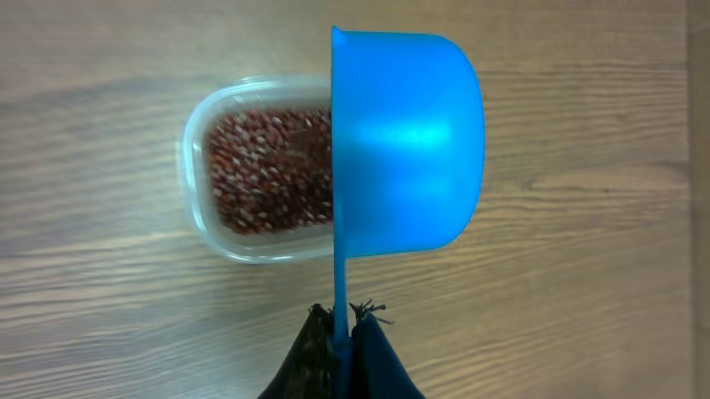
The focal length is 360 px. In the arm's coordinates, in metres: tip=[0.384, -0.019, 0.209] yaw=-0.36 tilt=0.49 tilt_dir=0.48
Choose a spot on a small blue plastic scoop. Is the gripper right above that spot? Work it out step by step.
Small blue plastic scoop: at (405, 92)
Spot straight below the gripper: (272, 230)
Offset right in the image ≈ 0.016 m
Offset up in the image ≈ 0.064 m
Image right, in the arm's axes = (cos(yaw), sin(yaw)) = (cos(-0.36), sin(-0.36)) = (0.936, -0.352)
Image up, in the arm's axes = (-sin(yaw), cos(yaw)) = (0.352, 0.936)
Move = offset right × image right + offset up × image up = 0.016 × (0.936, -0.352) + 0.064 × (0.352, 0.936) = (0.038, 0.054) m
Target = tip + move = (0.384, -0.019) + (0.038, 0.054) = (0.422, 0.035) m
Distance to move = √(0.038² + 0.054²) = 0.066 m
Lined up (within 0.02 m)? 0.066 ≥ 0.02, so no
